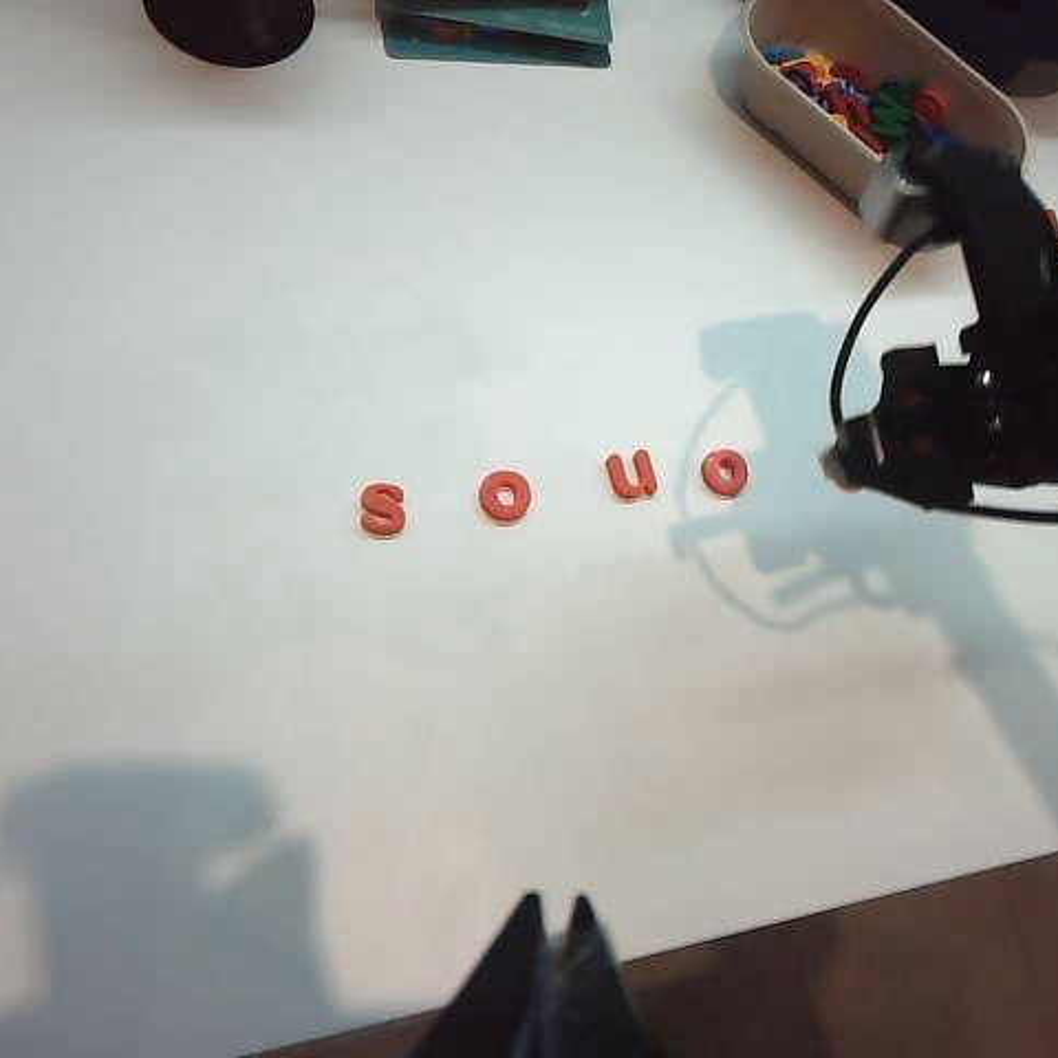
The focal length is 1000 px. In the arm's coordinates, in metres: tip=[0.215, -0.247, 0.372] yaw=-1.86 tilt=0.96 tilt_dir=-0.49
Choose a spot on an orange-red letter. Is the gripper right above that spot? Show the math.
Orange-red letter: at (616, 463)
Going straight down, the gripper lands at: (380, 973)
Offset right in the image ≈ 0.083 m
Offset up in the image ≈ 0.236 m
Image right, in the arm's axes = (cos(yaw), sin(yaw)) = (cos(-1.86), sin(-1.86)) = (-0.285, -0.958)
Image up, in the arm's axes = (-sin(yaw), cos(yaw)) = (0.958, -0.285)
Move = offset right × image right + offset up × image up = 0.083 × (-0.285, -0.958) + 0.236 × (0.958, -0.285) = (0.202, -0.147) m
Goal = tip + move = (0.215, -0.247) + (0.202, -0.147) = (0.417, -0.394) m
Length of the move = √(0.202² + (-0.147)²) = 0.250 m
Lined up (within 0.02 m)? 0.250 ≥ 0.02, so no
